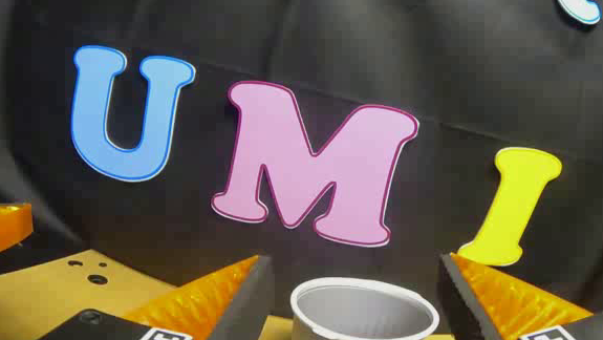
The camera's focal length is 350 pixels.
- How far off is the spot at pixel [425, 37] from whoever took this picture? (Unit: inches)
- 18.8 in
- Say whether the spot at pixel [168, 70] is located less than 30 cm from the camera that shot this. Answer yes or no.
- no
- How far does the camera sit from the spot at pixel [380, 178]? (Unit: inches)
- 21.5 in
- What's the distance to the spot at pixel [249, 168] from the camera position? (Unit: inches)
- 22.6 in
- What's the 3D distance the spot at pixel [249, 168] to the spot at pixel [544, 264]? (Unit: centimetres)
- 64.9 cm
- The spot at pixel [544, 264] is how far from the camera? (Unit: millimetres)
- 561 mm
